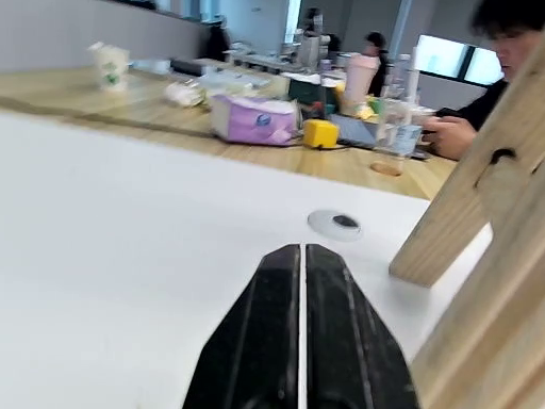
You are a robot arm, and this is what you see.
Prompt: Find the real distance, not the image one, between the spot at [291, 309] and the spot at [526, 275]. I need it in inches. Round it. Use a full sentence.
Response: The segment joining the spot at [291, 309] and the spot at [526, 275] has a length of 4 in.

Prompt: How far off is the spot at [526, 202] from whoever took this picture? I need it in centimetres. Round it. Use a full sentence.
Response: Seen from the camera, the spot at [526, 202] lies at a depth of 11 cm.

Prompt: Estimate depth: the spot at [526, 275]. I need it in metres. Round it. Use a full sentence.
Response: The spot at [526, 275] is at a depth of 0.10 m.

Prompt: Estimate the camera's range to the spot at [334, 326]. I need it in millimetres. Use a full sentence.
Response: From the viewpoint of this photo, the spot at [334, 326] is 61 mm away.

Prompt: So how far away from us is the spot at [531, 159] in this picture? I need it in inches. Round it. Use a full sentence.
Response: Looking through the camera, the spot at [531, 159] is about 7 in away.

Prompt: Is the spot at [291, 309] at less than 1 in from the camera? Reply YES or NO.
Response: NO

